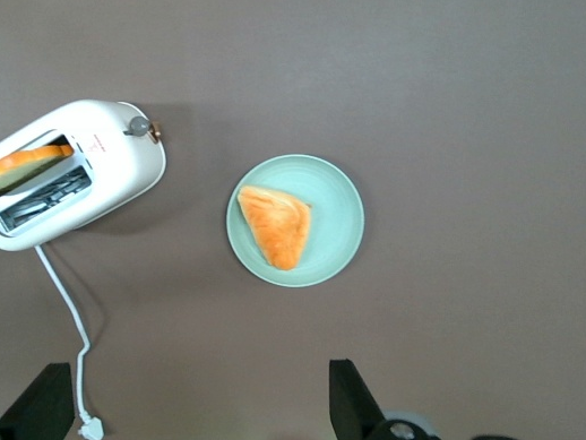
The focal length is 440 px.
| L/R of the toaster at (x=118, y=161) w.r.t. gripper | left |
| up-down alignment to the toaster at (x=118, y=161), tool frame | 6.0cm up |
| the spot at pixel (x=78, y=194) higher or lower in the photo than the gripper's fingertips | higher |
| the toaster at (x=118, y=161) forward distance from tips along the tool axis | 37.0cm |
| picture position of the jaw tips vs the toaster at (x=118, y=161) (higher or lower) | lower |
